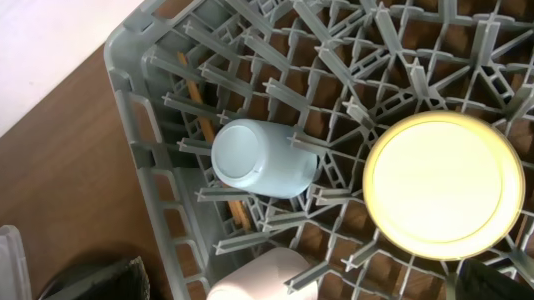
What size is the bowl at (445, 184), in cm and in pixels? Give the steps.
Actual size ≈ 10.1 cm
Edges: (420, 256), (467, 115)
Size in the image = √((467 − 420)² + (256 − 115)²) = 149 px
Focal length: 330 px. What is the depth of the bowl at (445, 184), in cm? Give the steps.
Distance from the camera = focal length × actual size ÷ size in the image = 330 × 10.1 ÷ 149 = 22.4 cm
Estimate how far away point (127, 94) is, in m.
0.358
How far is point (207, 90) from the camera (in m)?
0.420
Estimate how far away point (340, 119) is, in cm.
34.1
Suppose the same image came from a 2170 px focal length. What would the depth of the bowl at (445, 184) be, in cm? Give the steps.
Distance from the camera = focal length × actual size ÷ size in the image = 2170 × 10.1 ÷ 149 = 147.1 cm
